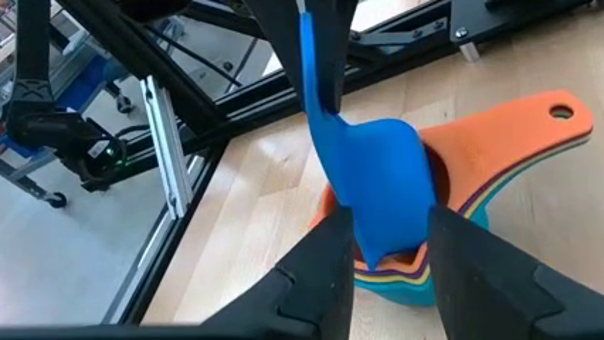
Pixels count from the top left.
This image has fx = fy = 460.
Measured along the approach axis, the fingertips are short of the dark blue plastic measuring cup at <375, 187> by 6.9 centimeters.
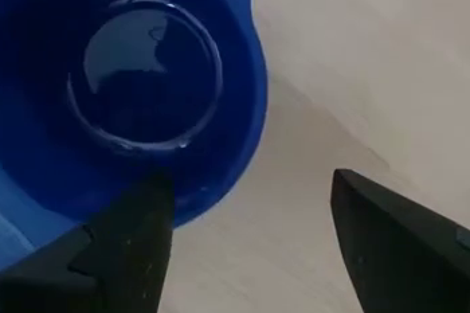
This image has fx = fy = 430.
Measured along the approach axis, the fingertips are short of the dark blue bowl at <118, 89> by 4.9 centimeters.
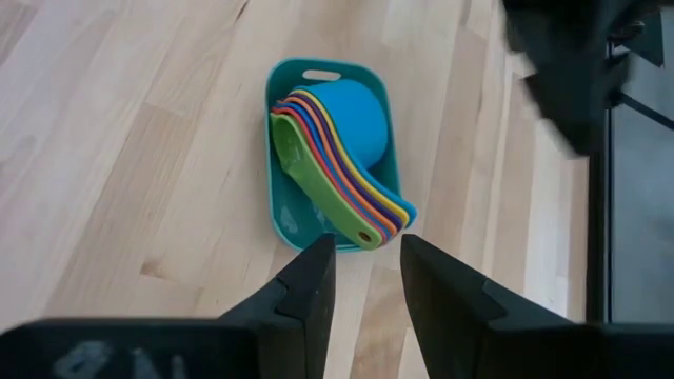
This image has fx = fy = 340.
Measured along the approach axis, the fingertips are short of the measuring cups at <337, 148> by 14.0 centimeters.
